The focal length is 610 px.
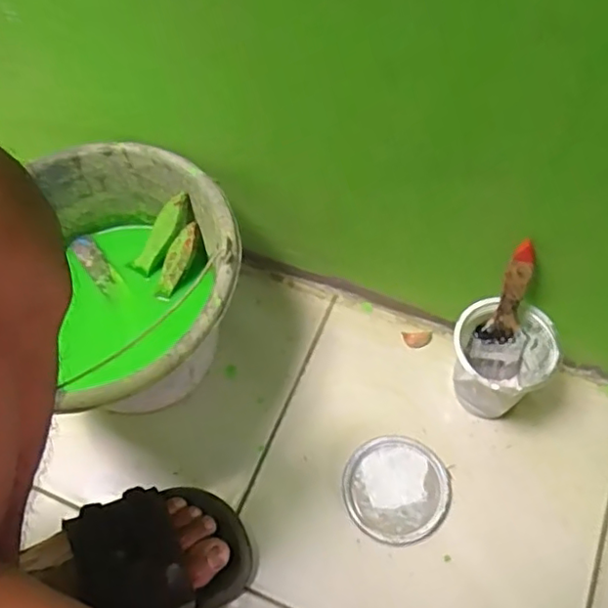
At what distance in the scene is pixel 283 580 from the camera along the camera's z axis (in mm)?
538

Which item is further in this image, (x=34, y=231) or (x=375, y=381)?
(x=375, y=381)

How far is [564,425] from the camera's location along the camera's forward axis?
0.590m

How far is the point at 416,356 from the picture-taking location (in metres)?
0.629

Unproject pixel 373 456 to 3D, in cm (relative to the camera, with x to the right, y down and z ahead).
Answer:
(6.6, 14.5, 58.1)

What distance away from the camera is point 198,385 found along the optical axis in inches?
24.90

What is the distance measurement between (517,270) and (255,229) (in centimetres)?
27.8

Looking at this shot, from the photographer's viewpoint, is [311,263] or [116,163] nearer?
[116,163]

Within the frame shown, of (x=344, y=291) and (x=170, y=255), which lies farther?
(x=344, y=291)

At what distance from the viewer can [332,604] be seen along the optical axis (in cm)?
52.8

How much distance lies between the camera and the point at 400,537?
1.802 feet

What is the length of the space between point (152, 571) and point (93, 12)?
449mm

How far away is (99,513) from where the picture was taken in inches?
20.94

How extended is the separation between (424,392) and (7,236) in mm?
463

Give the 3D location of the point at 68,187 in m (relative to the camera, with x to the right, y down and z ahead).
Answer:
(-0.226, -0.113, 0.590)

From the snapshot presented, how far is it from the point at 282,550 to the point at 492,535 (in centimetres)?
18.7

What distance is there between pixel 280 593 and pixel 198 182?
369mm

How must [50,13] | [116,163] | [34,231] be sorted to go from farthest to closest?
[116,163] > [50,13] > [34,231]

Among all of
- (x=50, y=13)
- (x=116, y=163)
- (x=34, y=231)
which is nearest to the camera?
(x=34, y=231)

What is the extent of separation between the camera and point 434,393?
60.9 centimetres

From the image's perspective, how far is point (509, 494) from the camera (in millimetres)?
561

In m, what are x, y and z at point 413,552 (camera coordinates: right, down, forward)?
(0.097, 0.220, 0.542)

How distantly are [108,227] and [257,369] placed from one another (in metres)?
0.213
